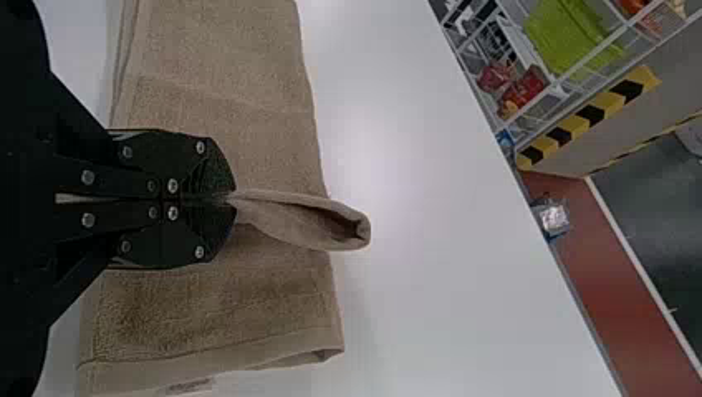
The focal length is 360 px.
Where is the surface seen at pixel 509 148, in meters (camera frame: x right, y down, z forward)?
(0.707, -0.227, 1.659)

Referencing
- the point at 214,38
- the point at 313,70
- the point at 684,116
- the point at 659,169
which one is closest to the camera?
the point at 214,38

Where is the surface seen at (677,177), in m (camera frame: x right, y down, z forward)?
(3.667, -0.218, 4.064)

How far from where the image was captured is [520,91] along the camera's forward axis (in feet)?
5.207

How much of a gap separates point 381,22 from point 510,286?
446 mm

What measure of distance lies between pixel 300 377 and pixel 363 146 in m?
0.247

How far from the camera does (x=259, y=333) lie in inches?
9.32

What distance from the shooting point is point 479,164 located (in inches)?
20.15

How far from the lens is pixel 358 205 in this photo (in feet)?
1.180

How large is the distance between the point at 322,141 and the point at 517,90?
58.95 inches

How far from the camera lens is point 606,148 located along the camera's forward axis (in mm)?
2291

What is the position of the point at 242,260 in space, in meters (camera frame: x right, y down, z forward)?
(-0.081, 0.046, 0.257)

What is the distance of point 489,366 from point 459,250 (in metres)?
0.119

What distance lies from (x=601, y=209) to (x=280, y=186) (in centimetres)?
304.1

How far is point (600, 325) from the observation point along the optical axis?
1974mm

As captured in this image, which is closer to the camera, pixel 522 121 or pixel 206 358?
pixel 206 358

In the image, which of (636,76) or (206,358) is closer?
(206,358)

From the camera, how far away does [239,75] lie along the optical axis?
0.351 meters

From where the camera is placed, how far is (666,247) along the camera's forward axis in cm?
289.8

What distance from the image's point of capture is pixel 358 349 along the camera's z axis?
11.21 inches

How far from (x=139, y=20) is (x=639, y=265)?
3.170 meters

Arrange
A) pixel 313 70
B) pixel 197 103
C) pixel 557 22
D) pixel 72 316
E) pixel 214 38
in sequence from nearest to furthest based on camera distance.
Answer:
1. pixel 72 316
2. pixel 197 103
3. pixel 214 38
4. pixel 313 70
5. pixel 557 22

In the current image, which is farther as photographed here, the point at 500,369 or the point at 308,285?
the point at 500,369
